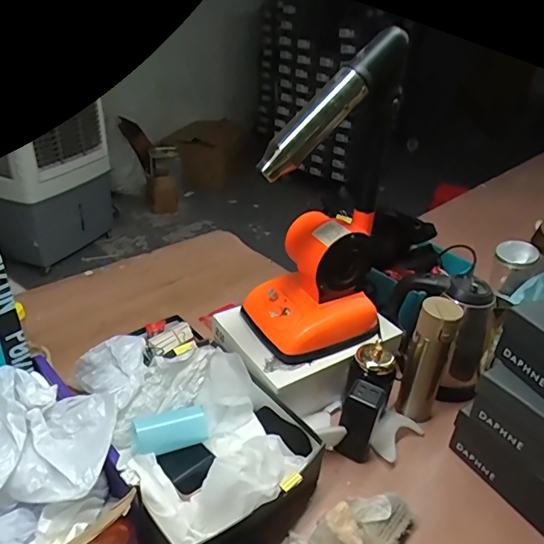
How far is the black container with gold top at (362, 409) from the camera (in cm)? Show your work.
Edges: (381, 343), (344, 456)
Physical size ≈ 19.8 cm
Size in the image = √((381 − 344)² + (456 − 343)²) = 119 px
Focal length ≈ 470 px
Depth = focal length × physical size ÷ size in the image = 470 × 19.8 ÷ 119 = 78.2 cm
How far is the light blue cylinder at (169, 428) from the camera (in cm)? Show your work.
Edges: (131, 441), (208, 423)
Physical size ≈ 12.0 cm
Size in the image = √((208 − 131)² + (441 − 423)²) = 79 px
Depth = focal length × physical size ÷ size in the image = 470 × 12.0 ÷ 79 = 71.4 cm
